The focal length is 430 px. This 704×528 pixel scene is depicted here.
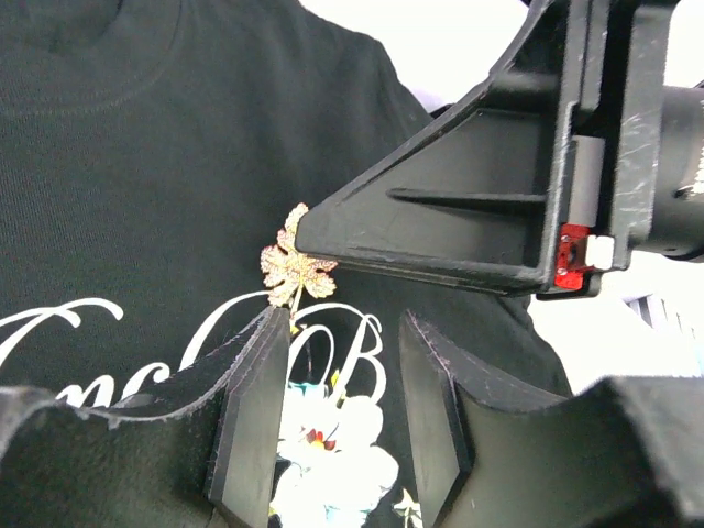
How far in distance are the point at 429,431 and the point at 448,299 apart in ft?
0.435

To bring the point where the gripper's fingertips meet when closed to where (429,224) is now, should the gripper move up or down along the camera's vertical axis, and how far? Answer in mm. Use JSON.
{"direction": "up", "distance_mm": 31}

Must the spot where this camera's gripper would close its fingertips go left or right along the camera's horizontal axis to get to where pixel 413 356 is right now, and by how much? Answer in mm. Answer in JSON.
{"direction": "right", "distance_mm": 20}

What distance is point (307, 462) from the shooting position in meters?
0.151

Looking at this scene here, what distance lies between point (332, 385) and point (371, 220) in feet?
0.233

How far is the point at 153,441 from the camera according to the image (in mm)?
47

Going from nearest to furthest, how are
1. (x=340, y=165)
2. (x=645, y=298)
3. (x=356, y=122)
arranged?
(x=340, y=165), (x=356, y=122), (x=645, y=298)

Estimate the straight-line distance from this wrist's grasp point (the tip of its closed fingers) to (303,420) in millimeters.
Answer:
41

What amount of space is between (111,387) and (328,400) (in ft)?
0.246

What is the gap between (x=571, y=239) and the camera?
0.390 ft

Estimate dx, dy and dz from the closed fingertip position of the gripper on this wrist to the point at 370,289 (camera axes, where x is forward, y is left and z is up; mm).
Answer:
(53, -11, 7)

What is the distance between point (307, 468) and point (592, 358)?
251 millimetres

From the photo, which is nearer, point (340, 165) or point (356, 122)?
point (340, 165)

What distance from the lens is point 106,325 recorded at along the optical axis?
0.132 meters

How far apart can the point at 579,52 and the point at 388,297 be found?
0.124 meters

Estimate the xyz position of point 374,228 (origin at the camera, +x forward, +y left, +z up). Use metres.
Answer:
(0.135, -0.007, 0.012)

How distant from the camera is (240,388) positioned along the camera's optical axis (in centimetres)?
8.4

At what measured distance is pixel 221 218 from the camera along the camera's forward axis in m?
0.172

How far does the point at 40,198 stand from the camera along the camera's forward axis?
134 millimetres

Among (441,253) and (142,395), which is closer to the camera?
(142,395)

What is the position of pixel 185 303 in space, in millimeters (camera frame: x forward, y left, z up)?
(149, 58, -13)

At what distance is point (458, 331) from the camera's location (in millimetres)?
222

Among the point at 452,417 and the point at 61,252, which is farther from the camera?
the point at 61,252

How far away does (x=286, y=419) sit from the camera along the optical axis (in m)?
0.153

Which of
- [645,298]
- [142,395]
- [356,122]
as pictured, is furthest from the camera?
[645,298]

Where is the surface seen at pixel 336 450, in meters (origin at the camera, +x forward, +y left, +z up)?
(0.159, 0.006, -0.068)
